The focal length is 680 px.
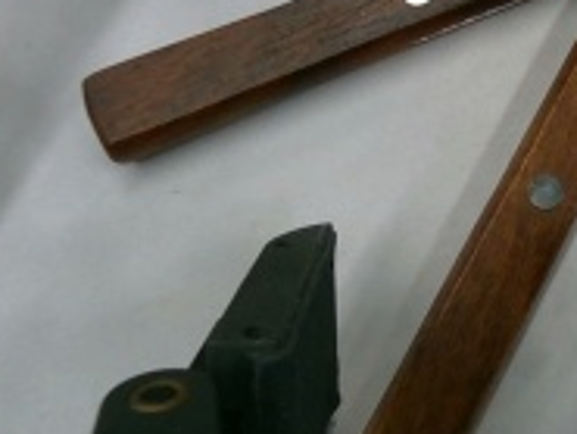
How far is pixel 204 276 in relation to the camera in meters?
0.129

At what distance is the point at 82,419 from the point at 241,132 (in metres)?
0.060

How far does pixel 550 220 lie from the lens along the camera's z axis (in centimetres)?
10.9

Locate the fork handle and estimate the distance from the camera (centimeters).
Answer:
(335, 26), 12.0 centimeters

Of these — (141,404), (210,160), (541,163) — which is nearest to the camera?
(141,404)

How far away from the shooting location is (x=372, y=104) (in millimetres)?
127

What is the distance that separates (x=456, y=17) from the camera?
11.8cm

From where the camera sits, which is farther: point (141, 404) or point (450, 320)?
point (450, 320)

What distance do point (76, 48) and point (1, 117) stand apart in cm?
1.9

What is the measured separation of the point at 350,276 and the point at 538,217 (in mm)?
35

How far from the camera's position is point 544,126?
110 millimetres

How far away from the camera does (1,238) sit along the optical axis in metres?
0.137

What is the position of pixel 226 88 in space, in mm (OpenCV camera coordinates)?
(-10, -22, 122)

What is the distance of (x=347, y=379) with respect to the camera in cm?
12.3

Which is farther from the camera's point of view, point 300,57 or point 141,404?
point 300,57

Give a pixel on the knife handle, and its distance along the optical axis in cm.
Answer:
[491,276], 11.1 cm

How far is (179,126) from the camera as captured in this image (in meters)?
0.125

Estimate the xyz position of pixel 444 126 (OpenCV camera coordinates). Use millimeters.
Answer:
(29, -17, 124)

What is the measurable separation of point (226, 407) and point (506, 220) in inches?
2.42
